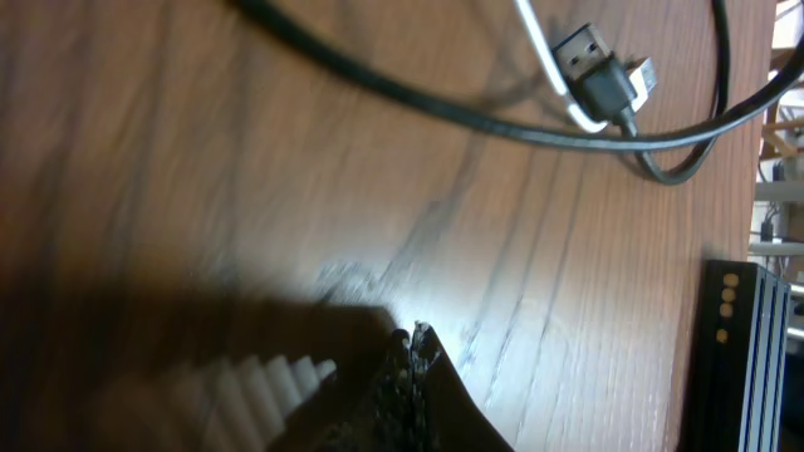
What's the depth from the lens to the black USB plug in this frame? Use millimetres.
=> 130 mm
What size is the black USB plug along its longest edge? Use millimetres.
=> 36 mm
